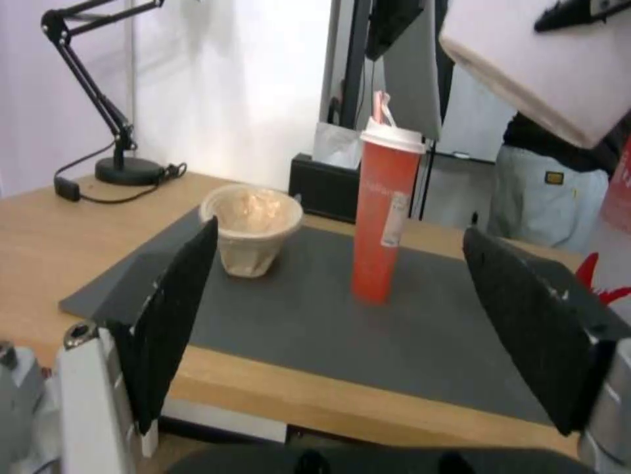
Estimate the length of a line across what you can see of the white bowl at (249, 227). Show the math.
Physical size ≈ 13.4 cm
Opposite edges: (207, 196), (279, 250)
Size in the image = √((279 - 207)² + (250 - 196)²) = 90 px
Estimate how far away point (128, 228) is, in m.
0.54
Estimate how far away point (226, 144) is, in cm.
91.3
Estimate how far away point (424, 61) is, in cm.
171.3
